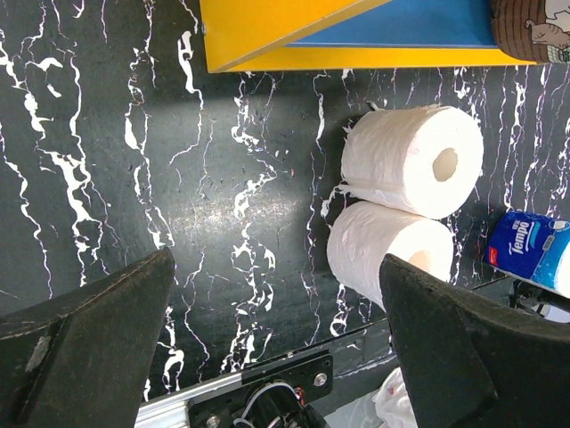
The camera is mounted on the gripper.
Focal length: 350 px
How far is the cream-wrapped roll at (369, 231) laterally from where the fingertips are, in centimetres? Right: 9.8 cm.
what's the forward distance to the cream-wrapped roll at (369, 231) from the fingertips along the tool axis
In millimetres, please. Approximately 148 mm.
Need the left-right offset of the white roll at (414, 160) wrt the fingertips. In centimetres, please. Right: 12.7 cm.
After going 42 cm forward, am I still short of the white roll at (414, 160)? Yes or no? No.
